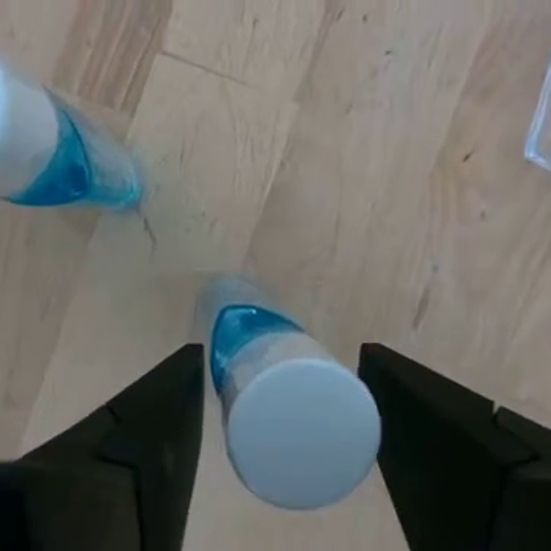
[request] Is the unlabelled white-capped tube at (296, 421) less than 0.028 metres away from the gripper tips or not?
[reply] no
